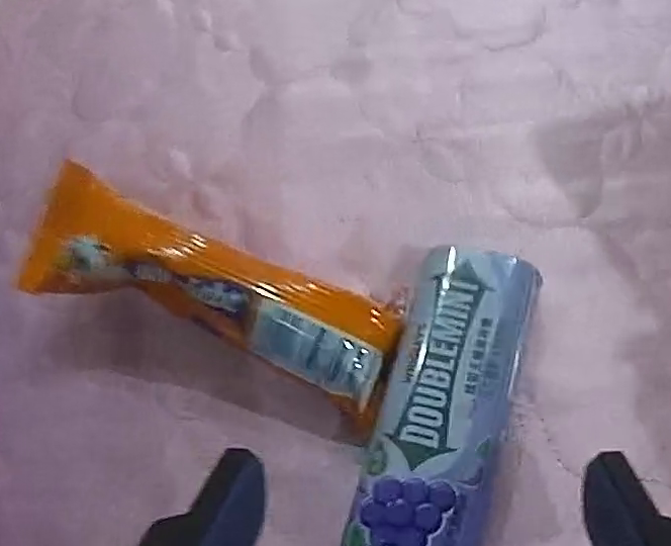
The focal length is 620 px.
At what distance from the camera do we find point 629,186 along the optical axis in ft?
0.562

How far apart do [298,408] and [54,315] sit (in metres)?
0.084

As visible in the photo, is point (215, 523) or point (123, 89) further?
point (123, 89)

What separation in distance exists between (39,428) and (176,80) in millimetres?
129

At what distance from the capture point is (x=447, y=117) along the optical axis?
192mm

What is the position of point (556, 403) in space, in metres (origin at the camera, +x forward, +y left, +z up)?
(0.146, -0.054, -0.033)

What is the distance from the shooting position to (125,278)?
15.5 centimetres

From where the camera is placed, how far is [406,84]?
0.657ft

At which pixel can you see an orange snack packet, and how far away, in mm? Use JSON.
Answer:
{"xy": [207, 289], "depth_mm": 148}

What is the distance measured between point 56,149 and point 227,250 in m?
0.106

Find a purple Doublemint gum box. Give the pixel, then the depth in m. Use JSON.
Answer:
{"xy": [443, 421], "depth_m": 0.129}

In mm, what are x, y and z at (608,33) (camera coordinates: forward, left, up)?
(201, -97, 89)

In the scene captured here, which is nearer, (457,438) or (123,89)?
(457,438)

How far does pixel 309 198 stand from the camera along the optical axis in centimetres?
18.4

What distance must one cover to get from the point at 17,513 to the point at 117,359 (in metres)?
0.054

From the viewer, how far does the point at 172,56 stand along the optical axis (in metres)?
0.224

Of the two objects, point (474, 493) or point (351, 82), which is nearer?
point (474, 493)

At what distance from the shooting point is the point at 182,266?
15.0cm

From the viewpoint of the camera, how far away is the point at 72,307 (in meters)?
0.180
